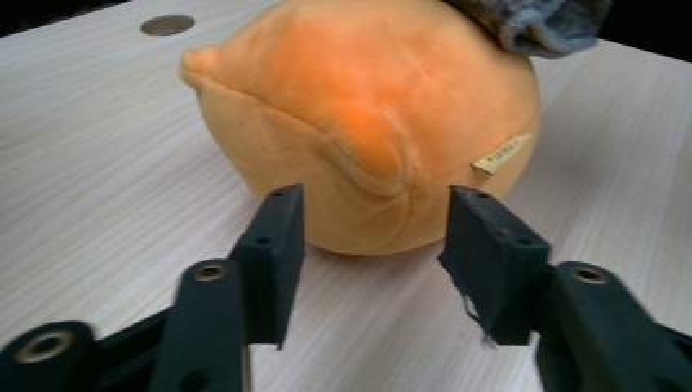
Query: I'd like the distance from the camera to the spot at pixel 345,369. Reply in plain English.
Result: The camera sees the spot at pixel 345,369 at a depth of 13.5 centimetres.
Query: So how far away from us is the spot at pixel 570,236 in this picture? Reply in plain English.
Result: The spot at pixel 570,236 has a depth from the camera of 18.0 centimetres.
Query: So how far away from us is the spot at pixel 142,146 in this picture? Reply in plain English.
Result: The spot at pixel 142,146 sits 21.8 centimetres from the camera.
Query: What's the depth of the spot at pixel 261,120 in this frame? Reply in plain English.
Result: The camera sees the spot at pixel 261,120 at a depth of 12.9 centimetres.
